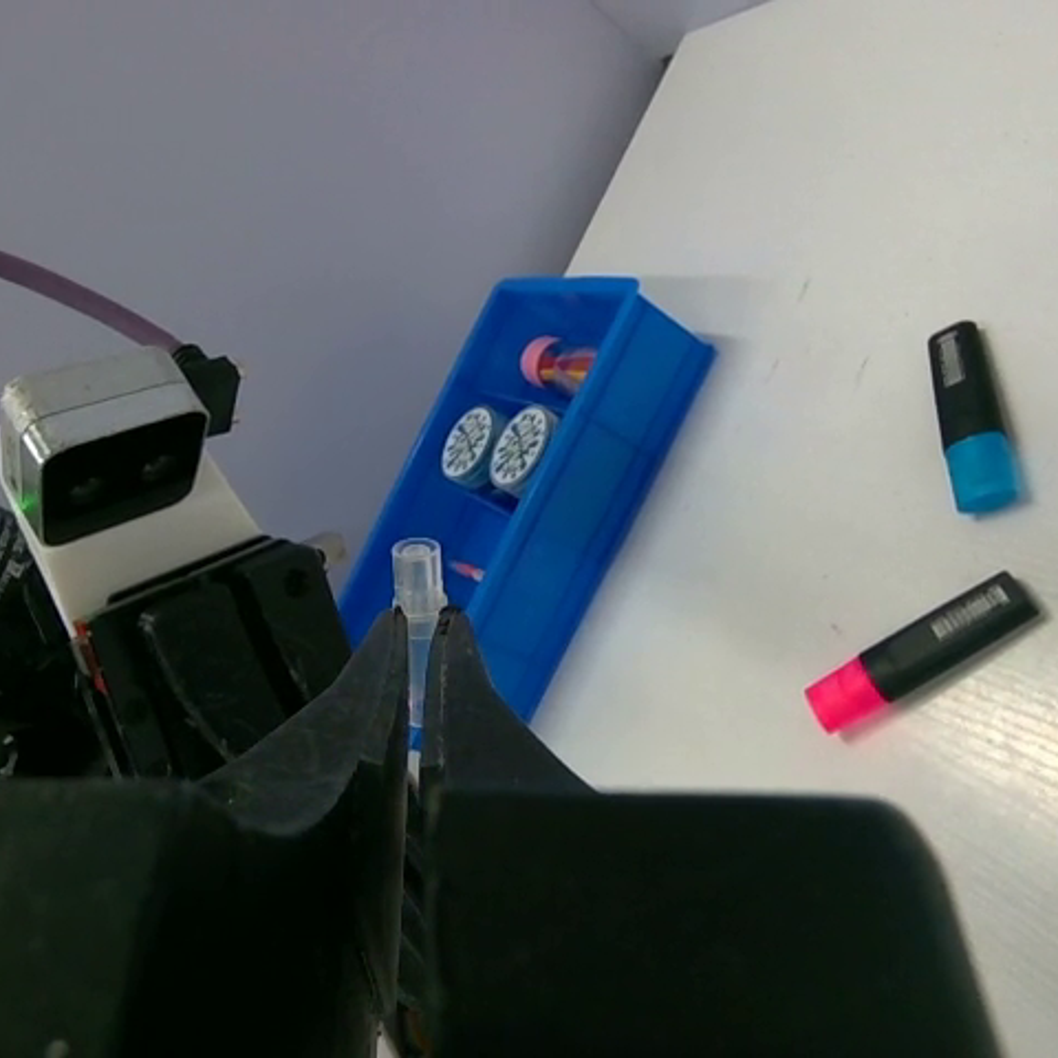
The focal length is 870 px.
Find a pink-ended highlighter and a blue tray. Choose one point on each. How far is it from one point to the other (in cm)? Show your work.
Pink-ended highlighter: pixel (918, 651), depth ≈ 38.0 cm
Blue tray: pixel (616, 472), depth ≈ 57.8 cm
Gap in the image plane ≈ 13.3 cm
Depth gap = 57.8 - 38.0 = 19.8 cm
Total distance = √(gap in the image plane² + depth gap²) = √(13.3² + 19.8²) = 23.9 cm
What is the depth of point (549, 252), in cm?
85.4
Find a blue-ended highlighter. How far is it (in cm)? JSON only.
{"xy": [975, 415], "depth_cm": 40.2}
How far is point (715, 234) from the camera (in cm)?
64.4
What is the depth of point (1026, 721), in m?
0.348
